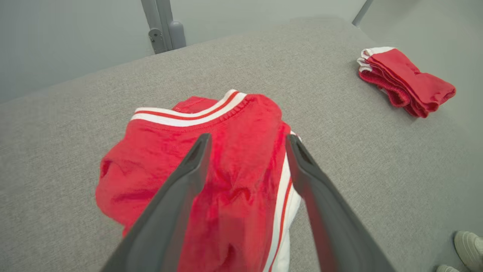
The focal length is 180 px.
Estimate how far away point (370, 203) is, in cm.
23.7
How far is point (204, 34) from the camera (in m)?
0.638
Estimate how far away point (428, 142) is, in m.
0.309
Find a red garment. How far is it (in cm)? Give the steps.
Location: (418, 91)
Opposite edges: (361, 55), (438, 105)
Apparent size = sqrt((438 - 361)^2 + (105 - 55)^2) = 92 px
Real size: about 14.6 cm
Depth = focal length * real size / apparent size = 180 * 14.6 / 92 = 28.6 cm
